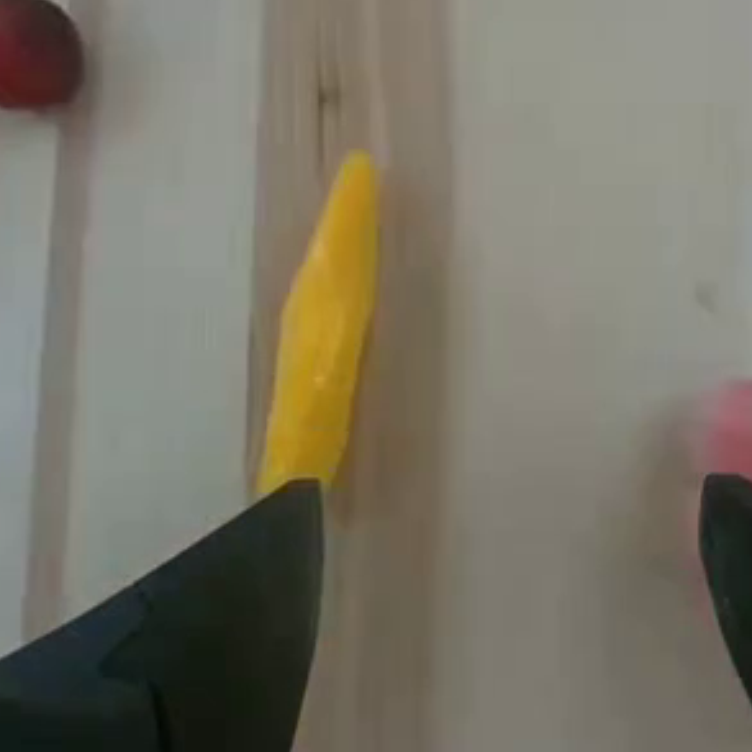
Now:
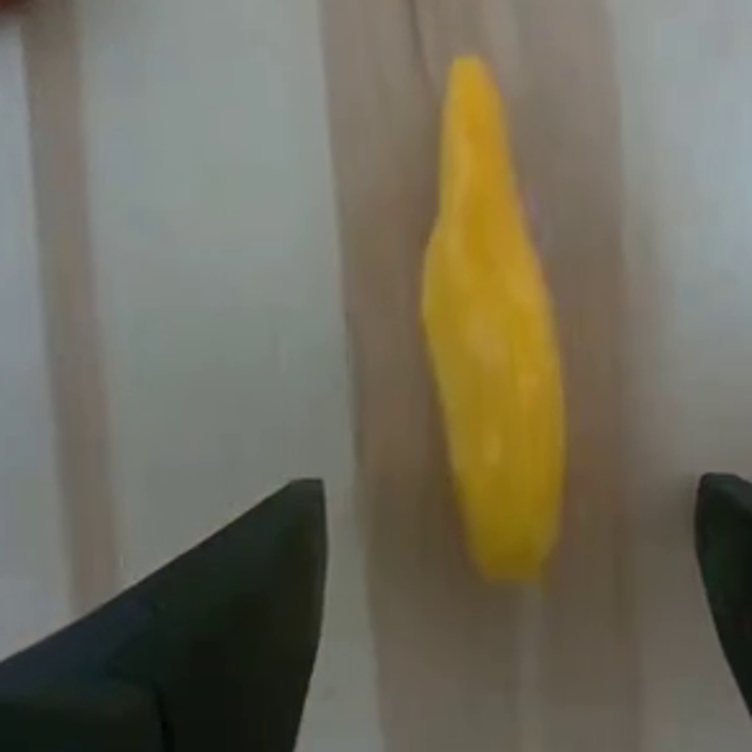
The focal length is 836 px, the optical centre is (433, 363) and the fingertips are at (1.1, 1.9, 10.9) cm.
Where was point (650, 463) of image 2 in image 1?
[453, 458]
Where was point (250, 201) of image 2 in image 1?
[194, 252]
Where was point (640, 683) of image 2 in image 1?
[433, 637]
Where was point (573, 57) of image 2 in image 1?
[427, 163]
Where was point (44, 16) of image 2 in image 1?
[76, 117]
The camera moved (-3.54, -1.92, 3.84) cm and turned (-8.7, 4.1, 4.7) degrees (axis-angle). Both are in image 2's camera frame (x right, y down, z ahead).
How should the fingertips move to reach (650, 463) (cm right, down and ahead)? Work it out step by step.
Same point in image 1: (453, 458)
Lens distortion: small
Corrected for the turn = (453, 458) rotated by (8.7, -4.1, -4.7) degrees = (396, 331)
Shift in x = 396 - 650 = -254 px
Pixels from centre = 396 - 433 = -37 px
Depth = (focal length * move right - pixels from centre * move ahead) / shift = (836 * (-3.54) - (-37) * 3.84) / (-254) = (-2959.44 - (-142.08)) / (-254) = -2817.36 / (-254) = 11.1 cm
Right of the camera = (x - centre x) * depth / focal length = (650 - 433) * 11.1 / 836 = 2.9 cm
Down from the camera = (y - centre y) * depth / focal length = (463 - 363) * 11.1 / 836 = 1.3 cm
From the fingertips = (right, down, depth) - fingertips = (2.9, 1.3, 11.1) - (1.1, 1.9, 10.9) = (1.8, -0.6, 0.2) cm
If I closed now, would that point be between the fingertips? yes
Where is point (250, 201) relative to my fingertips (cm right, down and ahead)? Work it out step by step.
Same point in image 1: (194, 252)
Lens distortion: small
Corrected for the turn = (194, 252) rotated by (8.7, -4.1, -4.7) degrees = (105, 139)
Shift in x = 105 - 250 = -145 px
Pixels from centre = 105 - 433 = -328 px
Depth = (focal length * move right - pixels from centre * move ahead) / shift = (836 * (-3.54) - (-328) * 3.84) / (-145) = (-2959.44 - (-1259.52)) / (-145) = -1699.92 / (-145) = 11.7 cm
Right of the camera = (x - centre x) * depth / focal length = (250 - 433) * 11.7 / 836 = -2.6 cm
Down from the camera = (y - centre y) * depth / focal length = (201 - 363) * 11.7 / 836 = -2.3 cm
From the fingertips = (right, down, depth) - fingertips = (-2.6, -2.3, 11.7) - (1.1, 1.9, 10.9) = (-3.7, -4.2, 0.8) cm
If I closed now, would that point be between the fingertips? no
